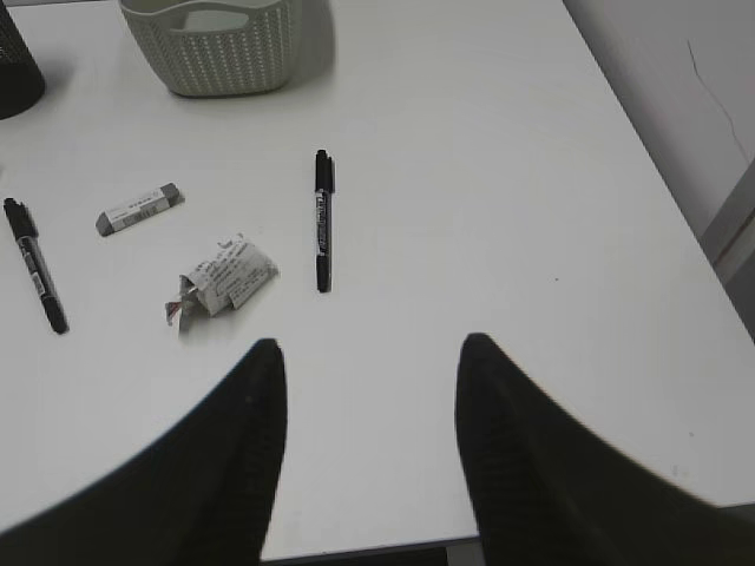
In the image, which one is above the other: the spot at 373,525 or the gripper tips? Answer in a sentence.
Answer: In the image, the gripper tips are above the spot at 373,525.
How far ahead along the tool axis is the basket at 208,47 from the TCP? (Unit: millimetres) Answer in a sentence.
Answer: The forward distance from the fingertips along the tool axis to the basket at 208,47 is 419 millimetres.
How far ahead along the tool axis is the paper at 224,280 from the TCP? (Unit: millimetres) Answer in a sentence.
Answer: The forward distance from the fingertips along the tool axis to the paper at 224,280 is 239 millimetres.
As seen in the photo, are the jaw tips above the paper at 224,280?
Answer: No.
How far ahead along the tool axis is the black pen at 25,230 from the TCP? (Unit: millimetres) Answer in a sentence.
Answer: The forward distance from the fingertips along the tool axis to the black pen at 25,230 is 310 millimetres.
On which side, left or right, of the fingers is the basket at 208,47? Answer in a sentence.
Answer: In the photo, the basket at 208,47 is found to the left of the gripper.
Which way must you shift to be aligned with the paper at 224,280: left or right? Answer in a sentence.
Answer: For alignment with the paper at 224,280, the direction of travel is left.
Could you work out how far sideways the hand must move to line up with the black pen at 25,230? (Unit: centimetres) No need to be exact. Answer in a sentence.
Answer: Relative to the jaws, the side-to-side position of the black pen at 25,230 is 25 centimetres to the left.
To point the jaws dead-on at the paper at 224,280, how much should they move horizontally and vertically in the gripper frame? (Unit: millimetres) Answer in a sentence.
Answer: To center the paper at 224,280 on the tool axis, the gripper moves 92 millimetres to the left and 92 millimetres down.
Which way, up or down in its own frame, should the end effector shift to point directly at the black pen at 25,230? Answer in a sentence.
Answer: In the tool frame, pointing straight at the black pen at 25,230 requires the gripper to move down.
